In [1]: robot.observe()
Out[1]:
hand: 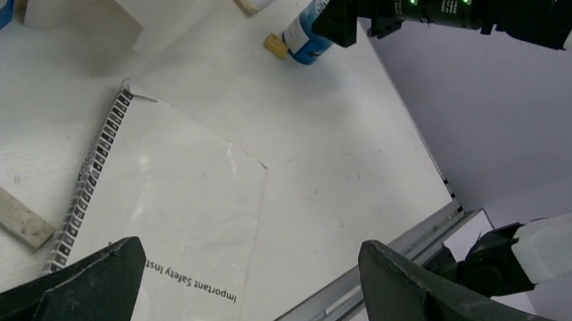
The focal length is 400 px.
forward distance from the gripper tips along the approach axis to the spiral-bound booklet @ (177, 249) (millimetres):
110
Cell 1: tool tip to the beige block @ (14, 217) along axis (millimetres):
92
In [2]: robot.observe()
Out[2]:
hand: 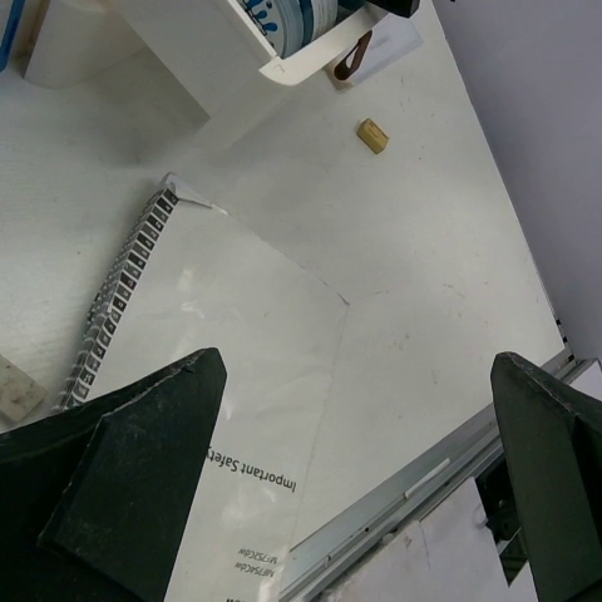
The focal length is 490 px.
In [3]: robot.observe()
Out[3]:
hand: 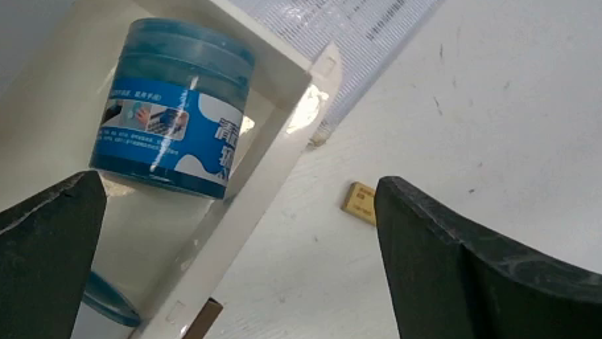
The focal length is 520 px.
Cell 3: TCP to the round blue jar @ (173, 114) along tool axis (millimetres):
62
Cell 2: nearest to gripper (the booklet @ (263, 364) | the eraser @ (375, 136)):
booklet
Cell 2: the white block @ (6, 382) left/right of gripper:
left
